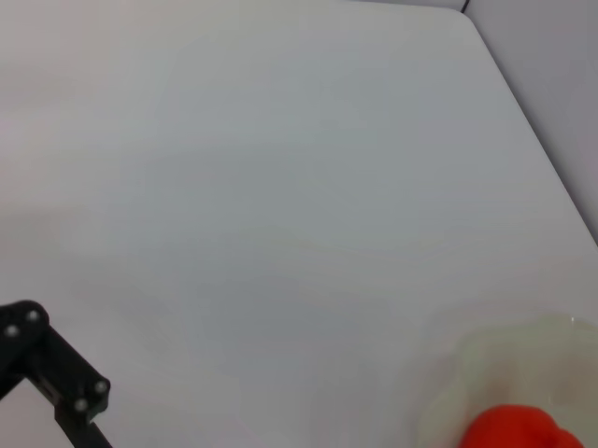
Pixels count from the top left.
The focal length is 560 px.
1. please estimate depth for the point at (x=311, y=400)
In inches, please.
Its depth is about 14.8 inches.
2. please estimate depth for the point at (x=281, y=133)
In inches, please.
Its depth is about 20.2 inches.
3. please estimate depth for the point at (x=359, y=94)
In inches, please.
Its depth is about 22.3 inches.
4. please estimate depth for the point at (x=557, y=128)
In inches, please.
Its depth is about 22.4 inches.
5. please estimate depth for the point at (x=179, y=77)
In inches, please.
Its depth is about 20.8 inches.
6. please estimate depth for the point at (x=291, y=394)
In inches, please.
Its depth is about 14.8 inches.
